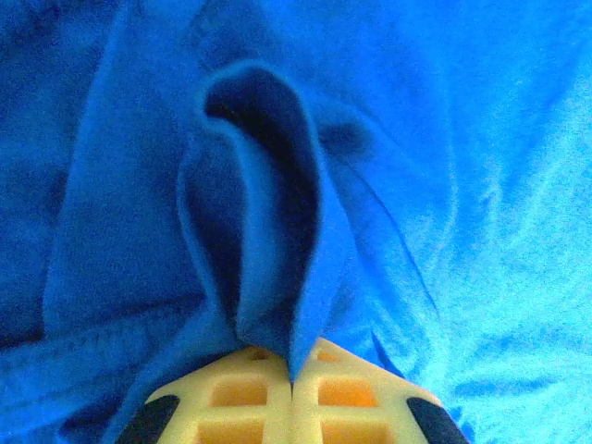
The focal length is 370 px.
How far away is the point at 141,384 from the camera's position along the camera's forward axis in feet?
0.262

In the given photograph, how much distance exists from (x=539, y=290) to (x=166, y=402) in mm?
141

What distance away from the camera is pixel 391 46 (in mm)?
85

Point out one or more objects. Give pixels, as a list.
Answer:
- blue cloth (269, 240)

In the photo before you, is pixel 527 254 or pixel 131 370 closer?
pixel 131 370

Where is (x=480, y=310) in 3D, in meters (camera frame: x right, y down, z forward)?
(0.071, 0.032, 0.134)

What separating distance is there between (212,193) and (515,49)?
89 millimetres

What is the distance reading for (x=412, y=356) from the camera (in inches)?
4.92

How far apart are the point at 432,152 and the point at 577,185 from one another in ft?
0.216

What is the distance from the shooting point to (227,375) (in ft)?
0.236

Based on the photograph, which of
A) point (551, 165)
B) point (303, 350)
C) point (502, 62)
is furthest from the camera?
point (551, 165)

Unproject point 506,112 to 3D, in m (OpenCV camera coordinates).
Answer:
(0.063, -0.033, 0.105)

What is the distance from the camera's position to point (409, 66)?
0.289 ft

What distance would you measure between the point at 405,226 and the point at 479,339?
0.069 metres

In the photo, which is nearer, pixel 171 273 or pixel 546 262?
pixel 171 273

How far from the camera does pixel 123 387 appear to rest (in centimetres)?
9.3

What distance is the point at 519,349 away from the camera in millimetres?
151

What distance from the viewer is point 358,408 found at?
61mm
